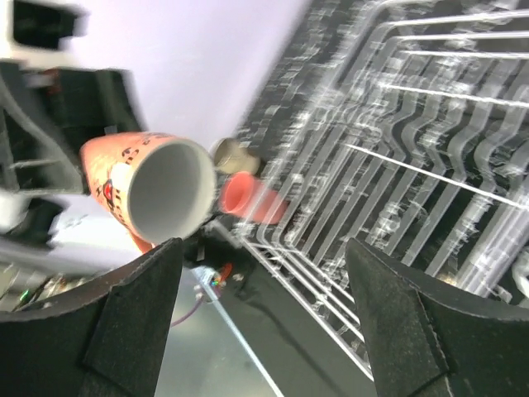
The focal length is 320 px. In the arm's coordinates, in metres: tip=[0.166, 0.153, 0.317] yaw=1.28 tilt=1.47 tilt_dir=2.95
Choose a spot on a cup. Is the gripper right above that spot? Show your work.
Cup: pixel (153, 179)
Going straight down, the gripper lands at: (474, 329)
Offset right in the picture ≈ -0.078 m
Offset up in the picture ≈ 0.063 m
Picture right, in the arm's axes = (cos(yaw), sin(yaw)) = (cos(1.28), sin(1.28)) = (0.287, 0.958)
Picture up, in the arm's axes = (-sin(yaw), cos(yaw)) = (-0.958, 0.287)
Move = offset right · picture right + offset up · picture up = -0.078 · (0.287, 0.958) + 0.063 · (-0.958, 0.287) = (-0.083, -0.057) m
Goal = tip + move = (0.166, 0.153) + (-0.083, -0.057) = (0.083, 0.096) m
Length of the move = √((-0.083)² + (-0.057)²) = 0.101 m
Lined up (within 0.02 m)? 0.101 ≥ 0.02, so no
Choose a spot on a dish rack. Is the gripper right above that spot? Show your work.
Dish rack: pixel (397, 152)
Going straight down, the gripper lands at: (474, 329)
Offset right in the picture ≈ -0.026 m
Offset up in the picture ≈ 0.253 m
Picture right, in the arm's axes = (cos(yaw), sin(yaw)) = (cos(1.28), sin(1.28)) = (0.287, 0.958)
Picture up, in the arm's axes = (-sin(yaw), cos(yaw)) = (-0.958, 0.287)
Move = offset right · picture right + offset up · picture up = -0.026 · (0.287, 0.958) + 0.253 · (-0.958, 0.287) = (-0.250, 0.048) m
Goal = tip + move = (0.166, 0.153) + (-0.250, 0.048) = (-0.084, 0.201) m
Length of the move = √((-0.250)² + 0.048²) = 0.255 m
Lined up (within 0.02 m)? 0.255 ≥ 0.02, so no
